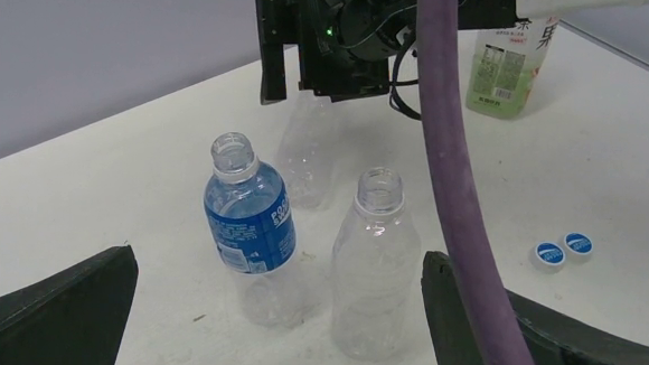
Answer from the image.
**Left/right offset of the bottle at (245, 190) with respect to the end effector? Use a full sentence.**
Taken left-right from the claw, the bottle at (245, 190) is located 30 millimetres to the left.

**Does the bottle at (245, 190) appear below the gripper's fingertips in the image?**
No.

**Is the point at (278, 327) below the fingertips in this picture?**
Yes.

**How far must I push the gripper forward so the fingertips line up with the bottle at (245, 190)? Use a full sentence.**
Projected onto the approach axis, the distance from the fingertips to the bottle at (245, 190) comes to 137 millimetres.

